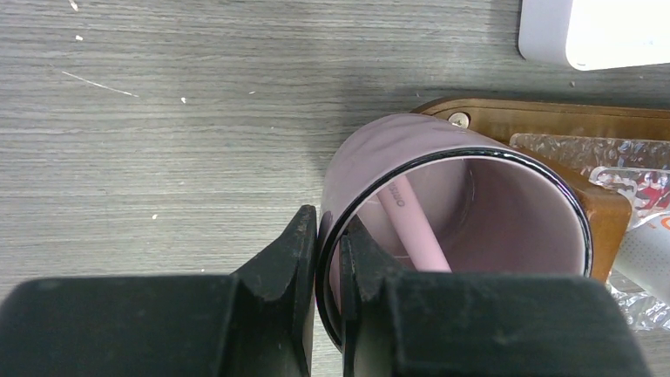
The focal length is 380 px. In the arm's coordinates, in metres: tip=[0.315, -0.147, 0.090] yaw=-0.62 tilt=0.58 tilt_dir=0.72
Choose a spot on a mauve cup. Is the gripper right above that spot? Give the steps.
Mauve cup: at (500, 206)
Where the gripper would land: (309, 160)
Gap right in the image: about 0.078 m
Gap up in the image: about -0.003 m
Image right, in the arm's axes = (cos(yaw), sin(yaw)) = (cos(-0.62), sin(-0.62)) = (0.814, -0.581)
Image up, in the arm's axes = (-sin(yaw), cos(yaw)) = (0.581, 0.814)
Move = gap right * image right + gap up * image up = 0.078 * (0.814, -0.581) + (-0.003) * (0.581, 0.814) = (0.062, -0.048) m
New position = tip + move = (0.315, -0.147) + (0.062, -0.048) = (0.377, -0.195) m
Distance to move = sqrt(0.062^2 + (-0.048)^2) = 0.078 m
Lined up (within 0.02 m)? 0.078 >= 0.02, so no
